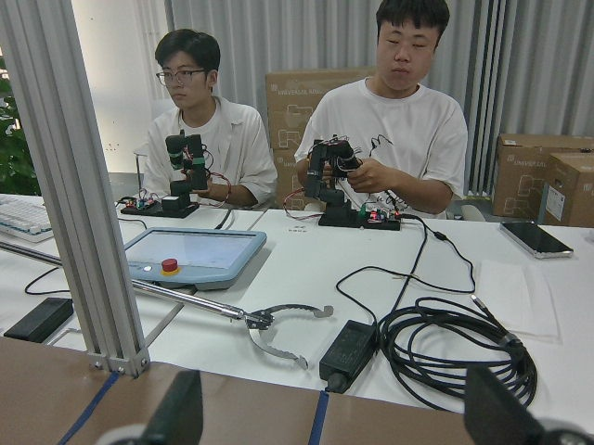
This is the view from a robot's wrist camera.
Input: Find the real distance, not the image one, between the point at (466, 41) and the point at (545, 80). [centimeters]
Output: 59.6 centimeters
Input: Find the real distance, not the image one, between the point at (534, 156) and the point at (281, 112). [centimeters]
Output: 162.8 centimeters
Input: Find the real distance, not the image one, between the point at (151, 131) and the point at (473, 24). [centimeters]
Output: 234.8 centimeters
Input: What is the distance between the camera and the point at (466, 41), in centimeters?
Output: 288.6 centimeters
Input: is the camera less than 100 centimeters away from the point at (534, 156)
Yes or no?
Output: No
